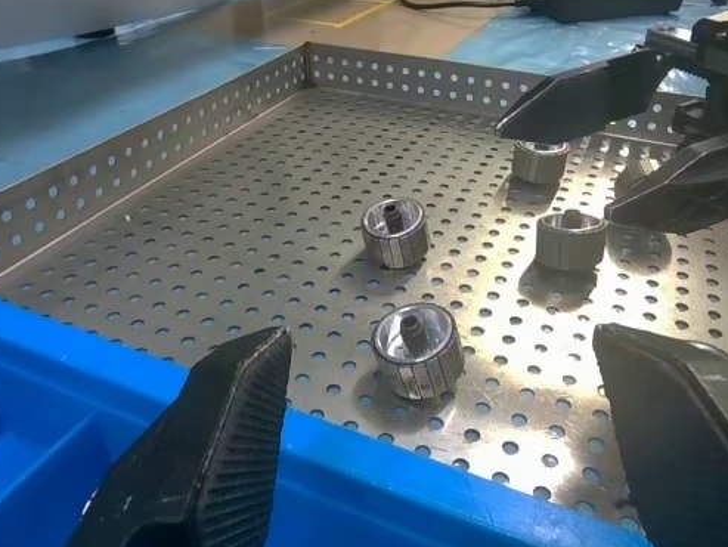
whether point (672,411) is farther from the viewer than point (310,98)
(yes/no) No
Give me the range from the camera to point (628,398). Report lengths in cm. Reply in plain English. Somewhere near 9.1 cm.
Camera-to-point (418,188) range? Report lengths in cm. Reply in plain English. Depth: 38.4 cm.
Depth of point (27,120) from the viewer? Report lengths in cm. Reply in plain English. Somewhere near 47.9 cm.
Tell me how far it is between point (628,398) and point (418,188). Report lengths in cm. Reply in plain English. It comes to 30.4 cm.
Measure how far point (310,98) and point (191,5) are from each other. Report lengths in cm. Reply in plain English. The distance is about 36.1 cm.
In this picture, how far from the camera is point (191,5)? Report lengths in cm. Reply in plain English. Somewhere near 77.0 cm.
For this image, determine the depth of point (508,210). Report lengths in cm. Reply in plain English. Around 36.3 cm.
